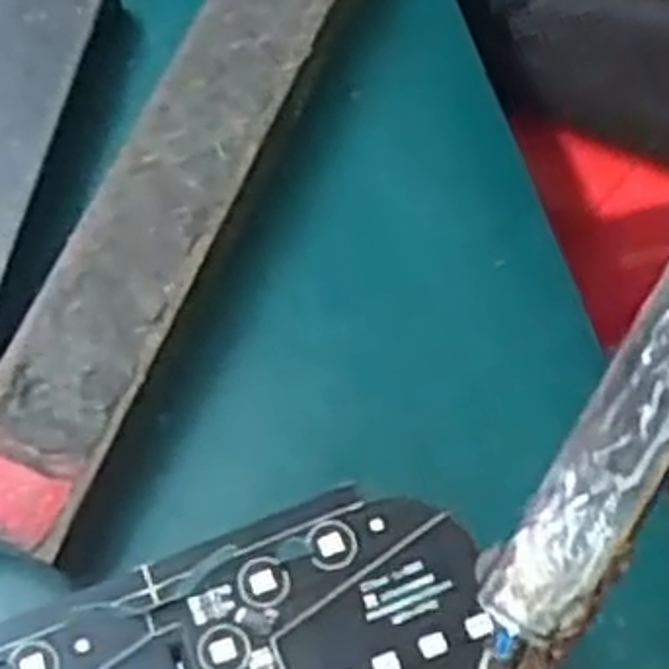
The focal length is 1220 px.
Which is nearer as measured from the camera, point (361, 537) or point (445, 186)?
point (361, 537)

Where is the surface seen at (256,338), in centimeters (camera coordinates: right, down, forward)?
(-1.9, 0.1, 29.0)

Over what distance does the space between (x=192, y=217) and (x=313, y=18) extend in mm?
66

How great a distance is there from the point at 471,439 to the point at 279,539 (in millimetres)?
81

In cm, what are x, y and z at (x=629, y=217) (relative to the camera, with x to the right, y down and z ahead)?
(14.4, -5.7, 60.7)

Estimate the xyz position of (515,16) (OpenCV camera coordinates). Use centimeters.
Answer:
(8.7, -15.3, 59.0)

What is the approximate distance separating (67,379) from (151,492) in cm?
3.3

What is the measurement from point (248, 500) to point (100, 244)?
68 mm

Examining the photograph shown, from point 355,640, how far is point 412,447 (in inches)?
3.24

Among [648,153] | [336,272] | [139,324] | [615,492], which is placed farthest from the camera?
[648,153]

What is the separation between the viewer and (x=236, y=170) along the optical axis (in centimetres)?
28.9

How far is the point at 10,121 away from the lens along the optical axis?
29.8 cm

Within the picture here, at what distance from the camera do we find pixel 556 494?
17.2 centimetres

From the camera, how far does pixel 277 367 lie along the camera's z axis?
0.288m

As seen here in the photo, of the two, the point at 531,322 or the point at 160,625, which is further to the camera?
the point at 531,322

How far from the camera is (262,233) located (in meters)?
0.303

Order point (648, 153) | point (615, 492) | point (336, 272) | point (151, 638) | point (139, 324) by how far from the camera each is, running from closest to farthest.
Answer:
point (615, 492), point (151, 638), point (139, 324), point (336, 272), point (648, 153)

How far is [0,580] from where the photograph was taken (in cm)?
26.3

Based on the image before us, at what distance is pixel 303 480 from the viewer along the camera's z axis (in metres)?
0.280

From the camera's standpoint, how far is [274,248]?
0.988 feet

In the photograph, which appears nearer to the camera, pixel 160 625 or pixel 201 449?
pixel 160 625

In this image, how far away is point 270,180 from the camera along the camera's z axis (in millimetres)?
310

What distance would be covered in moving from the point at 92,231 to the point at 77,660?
111 millimetres
